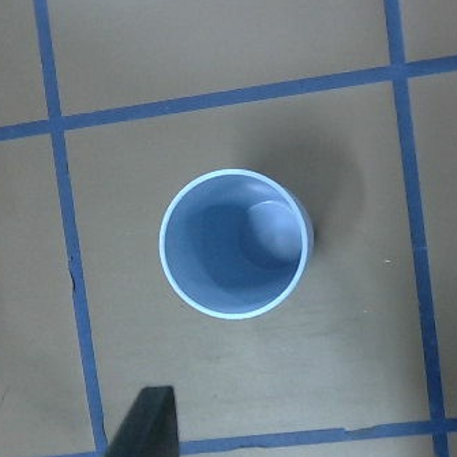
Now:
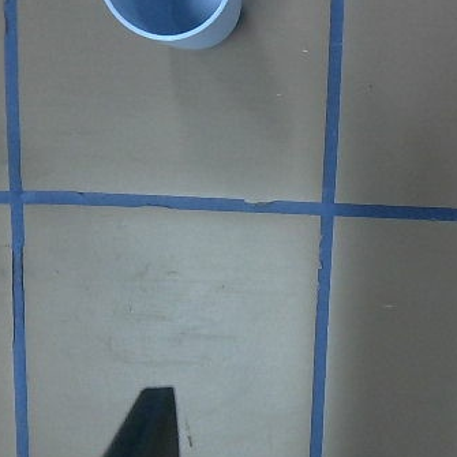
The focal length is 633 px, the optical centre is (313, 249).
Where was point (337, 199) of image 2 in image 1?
[447, 414]
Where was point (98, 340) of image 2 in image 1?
out of view
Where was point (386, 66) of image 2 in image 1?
out of view
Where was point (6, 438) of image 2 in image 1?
out of view
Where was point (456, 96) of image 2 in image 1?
out of view
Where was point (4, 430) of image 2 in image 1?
out of view
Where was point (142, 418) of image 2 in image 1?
on the gripper
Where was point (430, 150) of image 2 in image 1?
out of view
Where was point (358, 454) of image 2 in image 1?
out of view
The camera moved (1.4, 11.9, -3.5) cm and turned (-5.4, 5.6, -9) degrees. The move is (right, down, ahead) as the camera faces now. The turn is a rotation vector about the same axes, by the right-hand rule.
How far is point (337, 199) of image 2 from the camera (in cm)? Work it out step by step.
Same point in image 1: (447, 414)
Lens distortion: small
Corrected for the turn = (447, 414) rotated by (5.4, -5.6, 9) degrees = (360, 363)
Disparity in y = 363 − 199 = 164 px
Pixels from centre = 363 − 249 = 114 px
Depth = (focal length × move down − pixels from centre × move ahead) ÷ disparity = (633 × 11.9 − 114 × (-3.5)) ÷ 164 = (7532.7 − (-399)) ÷ 164 = 7931.7 ÷ 164 = 48.4 cm
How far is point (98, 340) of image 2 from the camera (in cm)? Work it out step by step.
Same point in image 1: out of view, so can't triangulate
Depth ≈ 49.7 cm
